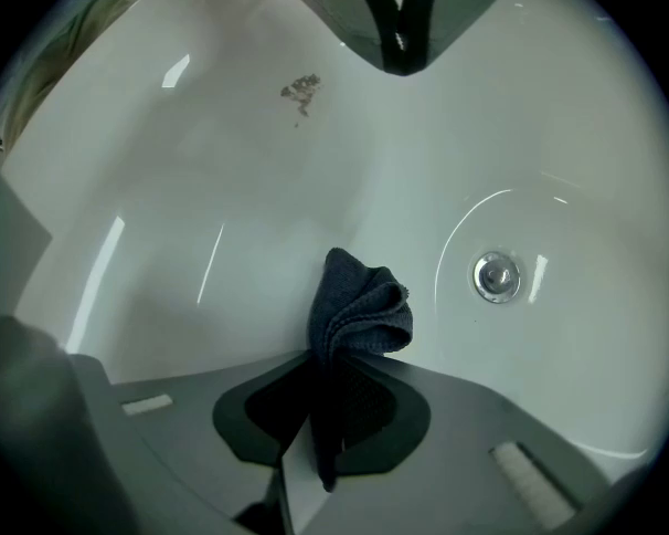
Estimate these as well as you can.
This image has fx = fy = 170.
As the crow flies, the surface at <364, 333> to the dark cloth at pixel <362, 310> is 1.5 cm.
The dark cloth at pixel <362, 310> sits 10.2 cm from the camera.
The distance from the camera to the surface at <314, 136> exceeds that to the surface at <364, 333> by 2.1 cm.
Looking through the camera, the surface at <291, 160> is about 12.3 cm away.
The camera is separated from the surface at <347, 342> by 9.9 cm.
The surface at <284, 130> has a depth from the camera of 10.9 cm.
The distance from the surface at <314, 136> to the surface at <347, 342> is 16.2 cm.
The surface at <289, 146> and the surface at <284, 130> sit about 1.4 cm from each other.
